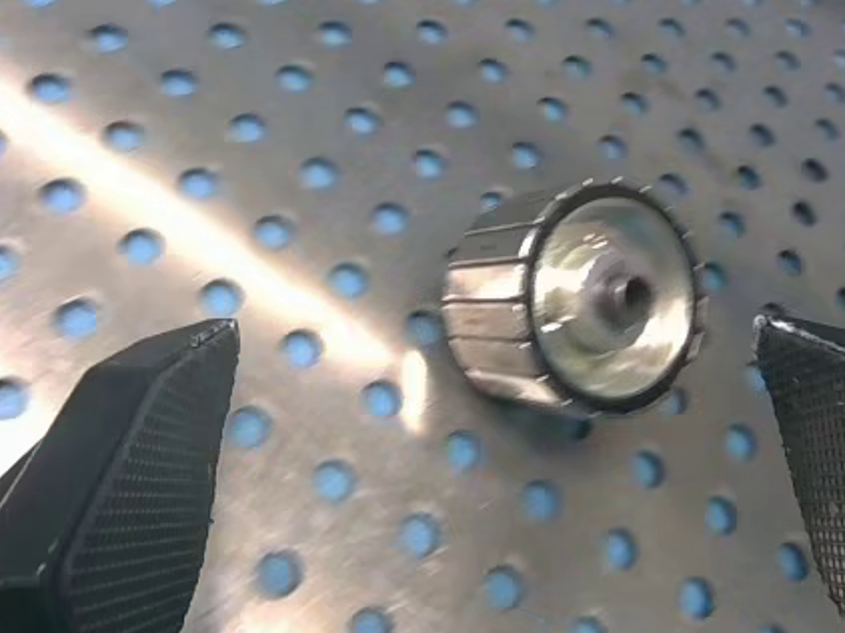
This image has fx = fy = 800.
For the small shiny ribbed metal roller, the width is 47 millimetres.
